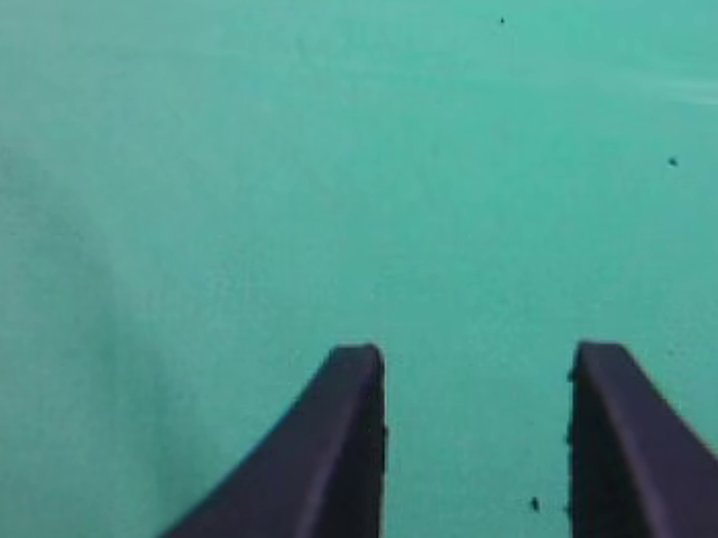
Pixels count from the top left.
Estimate the distance that separates the point at (287, 93) and the point at (512, 25). (in cm) Leave out the unit.

10.1

Looking at this photo, what's the depth of the point at (428, 305)? (in cm) Leave out the unit.

30.0

camera to the point at (17, 475) distance pls
(in cm) Leave out the unit.

26.6

Is the point at (512, 25) farther from the camera than the point at (1, 318)? Write 1 for yes and 0 for no.

1

Estimate how far from the lens the point at (504, 309) is. (in cm) Leave out the unit.

29.8

